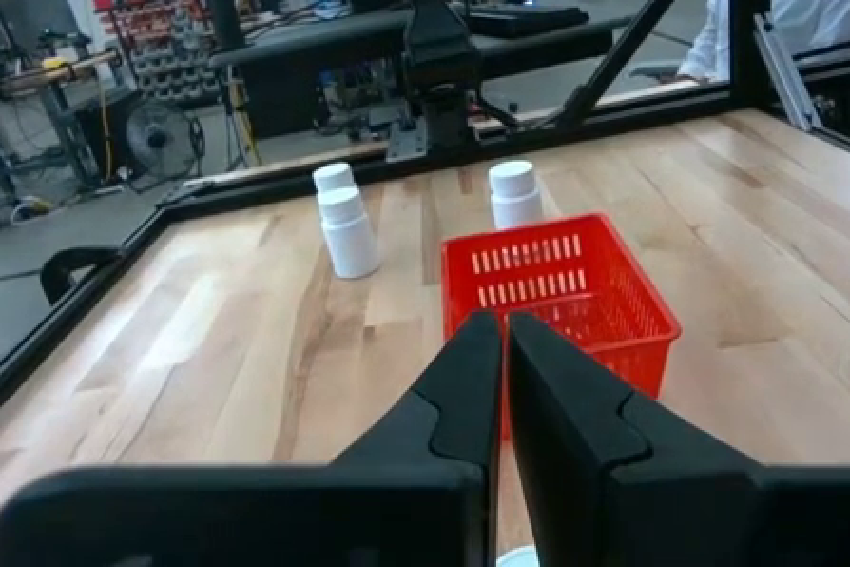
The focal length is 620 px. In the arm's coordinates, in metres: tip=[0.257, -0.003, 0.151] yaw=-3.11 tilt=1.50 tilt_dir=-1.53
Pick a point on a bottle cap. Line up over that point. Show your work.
Bottle cap: at (510, 175)
Where the gripper would land: below the picture
Gap right in the picture ≈ 0.020 m
Gap up in the picture ≈ 0.363 m
Picture right, in the arm's axes = (cos(yaw), sin(yaw)) = (cos(-3.11), sin(-3.11)) = (-1.000, -0.032)
Picture up, in the arm's axes = (-sin(yaw), cos(yaw)) = (0.032, -1.000)
Move = gap right * picture right + gap up * picture up = 0.020 * (-1.000, -0.032) + 0.363 * (0.032, -1.000) = (-0.008, -0.364) m
Target = tip + move = (0.257, -0.003) + (-0.008, -0.364) = (0.249, -0.367) m
Length of the move = sqrt((-0.008)^2 + (-0.364)^2) = 0.364 m
Lined up before moving (within 0.02 m)? 0.364 >= 0.02, so no
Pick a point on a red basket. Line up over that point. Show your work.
Red basket: at (558, 271)
Where the gripper would land: below the picture
Gap right in the picture ≈ 0.039 m
Gap up in the picture ≈ 0.279 m
Picture right, in the arm's axes = (cos(yaw), sin(yaw)) = (cos(-3.11), sin(-3.11)) = (-1.000, -0.032)
Picture up, in the arm's axes = (-sin(yaw), cos(yaw)) = (0.032, -1.000)
Move = gap right * picture right + gap up * picture up = 0.039 * (-1.000, -0.032) + 0.279 * (0.032, -1.000) = (-0.030, -0.280) m
Target = tip + move = (0.257, -0.003) + (-0.030, -0.280) = (0.227, -0.283) m
Length of the move = sqrt((-0.030)^2 + (-0.280)^2) = 0.282 m
Lined up before moving (within 0.02 m)? 0.282 >= 0.02, so no
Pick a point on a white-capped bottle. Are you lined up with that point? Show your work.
White-capped bottle: at (341, 208)
Where the gripper would land: below the picture
Gap right in the picture ≈ -0.121 m
Gap up in the picture ≈ 0.384 m
Picture right, in the arm's axes = (cos(yaw), sin(yaw)) = (cos(-3.11), sin(-3.11)) = (-1.000, -0.032)
Picture up, in the arm's axes = (-sin(yaw), cos(yaw)) = (0.032, -1.000)
Move = gap right * picture right + gap up * picture up = -0.121 * (-1.000, -0.032) + 0.384 * (0.032, -1.000) = (0.133, -0.380) m
Target = tip + move = (0.257, -0.003) + (0.133, -0.380) = (0.390, -0.383) m
Length of the move = sqrt(0.133^2 + (-0.380)^2) = 0.403 m
Lined up (within 0.02 m)? 0.403 >= 0.02, so no
